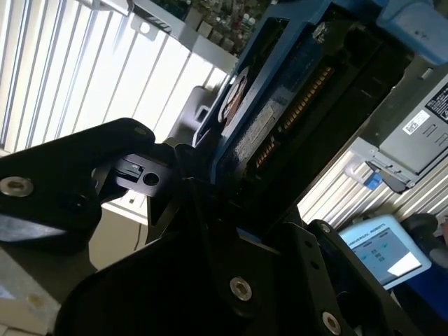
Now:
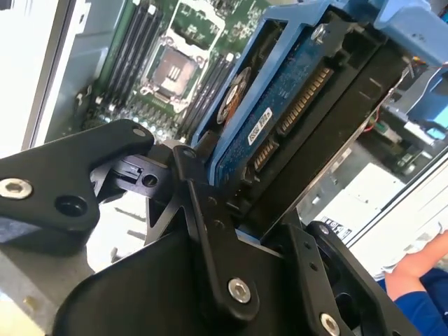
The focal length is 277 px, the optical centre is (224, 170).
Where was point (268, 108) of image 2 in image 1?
moved
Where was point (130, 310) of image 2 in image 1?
on the gripper
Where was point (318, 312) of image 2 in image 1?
on the gripper
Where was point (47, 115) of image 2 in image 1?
out of view
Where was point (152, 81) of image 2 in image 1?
out of view
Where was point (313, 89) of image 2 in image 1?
moved
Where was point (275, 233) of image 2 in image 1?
on the gripper
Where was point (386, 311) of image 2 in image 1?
on the gripper
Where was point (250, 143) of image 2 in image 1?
moved
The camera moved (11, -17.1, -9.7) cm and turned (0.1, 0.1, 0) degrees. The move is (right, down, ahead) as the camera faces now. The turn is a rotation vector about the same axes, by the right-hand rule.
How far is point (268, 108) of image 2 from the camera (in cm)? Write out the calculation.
Match in image 1: it moved, so can't triangulate
Depth by eye ≈ 10.2 cm
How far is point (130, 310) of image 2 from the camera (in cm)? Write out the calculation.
Match in image 1: it moves with the camera, so can't triangulate
Depth by eye ≈ 5.6 cm
